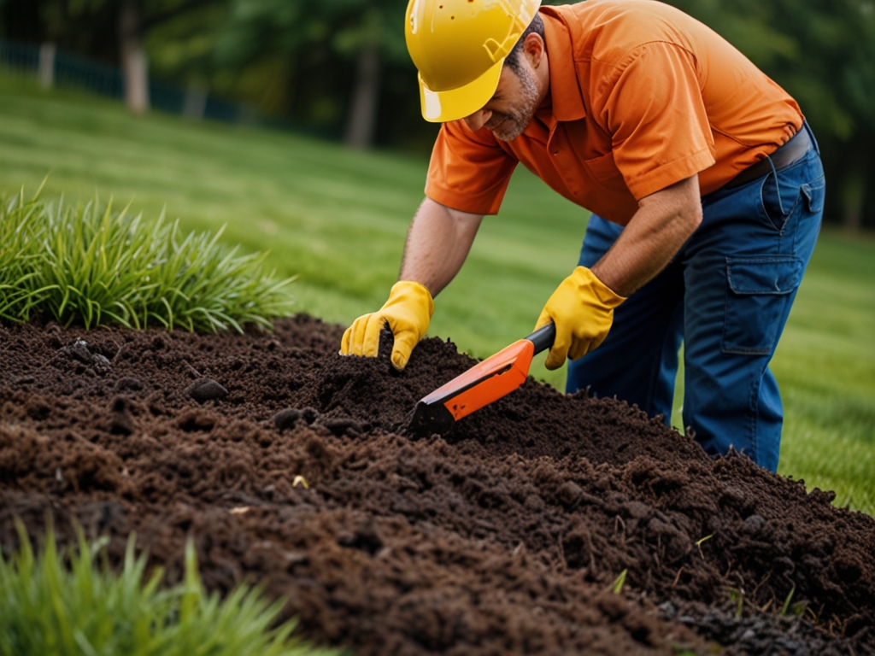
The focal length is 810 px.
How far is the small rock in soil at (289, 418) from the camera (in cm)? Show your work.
Opposite edges: (273, 422), (302, 414)
Actual size ≈ 9.5 cm
Size in the image = √((302 − 273)² + (422 − 414)²) = 30 px
Depth = focal length × actual size / size in the image = 810 × 9.5 / 30 = 256.5 cm
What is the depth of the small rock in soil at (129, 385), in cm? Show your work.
Opposite edges: (115, 385), (143, 385)
Actual size ≈ 9.5 cm
Size in the image = 143 − 115 = 28 px
Depth = focal length × actual size / size in the image = 810 × 9.5 / 28 = 274.8 cm
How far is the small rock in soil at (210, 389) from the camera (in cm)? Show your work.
Opposite edges: (187, 393), (222, 385)
Actual size ≈ 12.6 cm
Size in the image = √((222 − 187)² + (393 − 385)²) = 36 px
Depth = focal length × actual size / size in the image = 810 × 12.6 / 36 = 283.5 cm
